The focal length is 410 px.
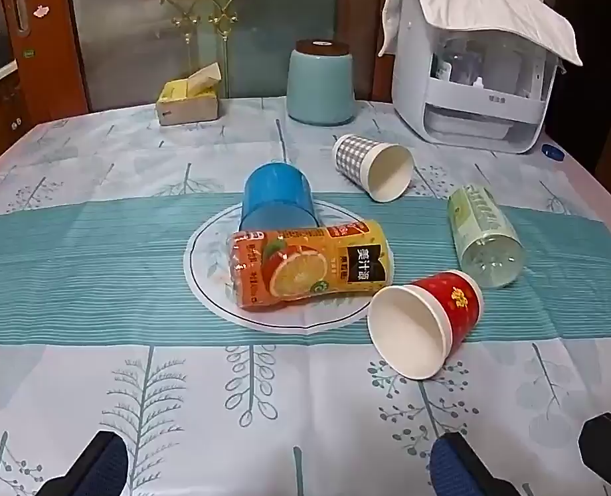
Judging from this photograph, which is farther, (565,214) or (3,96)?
(3,96)

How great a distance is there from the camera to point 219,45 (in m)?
0.727

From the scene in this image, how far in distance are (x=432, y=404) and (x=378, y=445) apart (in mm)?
55

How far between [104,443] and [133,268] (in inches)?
11.89

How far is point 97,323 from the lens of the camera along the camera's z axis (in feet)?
1.027

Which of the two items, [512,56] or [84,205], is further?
[512,56]

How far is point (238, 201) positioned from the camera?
0.461 metres

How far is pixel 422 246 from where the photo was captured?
41.8 cm

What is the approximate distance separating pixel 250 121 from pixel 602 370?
601 millimetres

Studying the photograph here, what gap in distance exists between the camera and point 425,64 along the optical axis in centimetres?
55.5

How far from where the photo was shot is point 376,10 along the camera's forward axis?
72.6 centimetres

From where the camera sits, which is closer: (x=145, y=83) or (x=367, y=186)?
(x=367, y=186)

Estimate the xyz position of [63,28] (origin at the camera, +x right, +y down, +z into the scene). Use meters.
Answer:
(-0.455, -0.465, 0.625)

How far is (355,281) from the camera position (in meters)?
0.324

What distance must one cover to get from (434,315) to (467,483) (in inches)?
7.21

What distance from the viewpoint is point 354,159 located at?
1.539ft

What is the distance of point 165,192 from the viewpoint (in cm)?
47.5

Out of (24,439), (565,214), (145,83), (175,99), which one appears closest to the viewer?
(24,439)

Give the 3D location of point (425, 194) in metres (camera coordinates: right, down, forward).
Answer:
(0.151, -0.072, 0.503)

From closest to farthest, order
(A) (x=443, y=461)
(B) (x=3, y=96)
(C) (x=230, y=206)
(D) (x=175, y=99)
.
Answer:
1. (A) (x=443, y=461)
2. (C) (x=230, y=206)
3. (D) (x=175, y=99)
4. (B) (x=3, y=96)

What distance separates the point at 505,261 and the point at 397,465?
8.68 inches

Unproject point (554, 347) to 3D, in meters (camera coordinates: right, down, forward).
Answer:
(0.233, 0.080, 0.322)

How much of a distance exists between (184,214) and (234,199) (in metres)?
0.060
